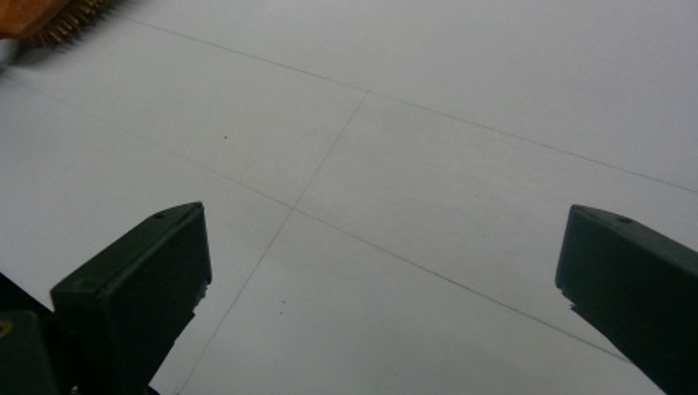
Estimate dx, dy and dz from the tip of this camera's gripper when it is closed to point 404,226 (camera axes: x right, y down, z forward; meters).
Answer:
(0.020, 0.009, 0.076)

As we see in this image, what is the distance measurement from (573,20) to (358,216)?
20.2 cm

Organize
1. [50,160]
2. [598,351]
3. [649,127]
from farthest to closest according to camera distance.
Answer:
1. [50,160]
2. [649,127]
3. [598,351]

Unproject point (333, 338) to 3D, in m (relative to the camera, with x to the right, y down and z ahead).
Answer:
(-0.007, 0.066, 0.168)

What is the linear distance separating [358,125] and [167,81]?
0.497 ft

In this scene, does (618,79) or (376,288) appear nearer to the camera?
(376,288)

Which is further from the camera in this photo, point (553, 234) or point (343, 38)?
point (343, 38)

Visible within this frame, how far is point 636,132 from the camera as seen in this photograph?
0.198 m

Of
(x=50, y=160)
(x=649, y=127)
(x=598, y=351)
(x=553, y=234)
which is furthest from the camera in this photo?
(x=50, y=160)

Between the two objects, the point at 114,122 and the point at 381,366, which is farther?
the point at 114,122

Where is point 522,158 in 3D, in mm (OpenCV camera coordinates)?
(97, -21, 198)

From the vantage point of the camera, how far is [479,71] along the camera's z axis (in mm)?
230

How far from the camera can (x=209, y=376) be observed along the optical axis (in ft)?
0.547

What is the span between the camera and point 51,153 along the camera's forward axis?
0.805 feet

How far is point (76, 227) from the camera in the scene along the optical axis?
0.706 feet

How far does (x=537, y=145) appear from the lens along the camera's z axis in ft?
0.660

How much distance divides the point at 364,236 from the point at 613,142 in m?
0.147

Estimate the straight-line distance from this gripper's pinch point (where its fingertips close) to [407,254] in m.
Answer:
0.076

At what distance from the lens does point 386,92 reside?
0.231 m

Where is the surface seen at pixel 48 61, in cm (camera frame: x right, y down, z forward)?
(-24.7, -11.1, 29.2)

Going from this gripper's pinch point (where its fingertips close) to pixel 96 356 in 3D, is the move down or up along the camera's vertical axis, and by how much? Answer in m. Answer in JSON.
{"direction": "down", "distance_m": 0.020}

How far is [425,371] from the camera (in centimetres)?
15.6

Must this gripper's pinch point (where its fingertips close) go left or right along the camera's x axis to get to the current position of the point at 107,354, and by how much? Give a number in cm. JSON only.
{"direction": "left", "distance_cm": 4.9}

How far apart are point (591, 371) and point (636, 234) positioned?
108 mm

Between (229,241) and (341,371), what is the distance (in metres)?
0.090

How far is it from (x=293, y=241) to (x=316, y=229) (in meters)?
0.014

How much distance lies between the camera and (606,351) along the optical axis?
0.497 feet
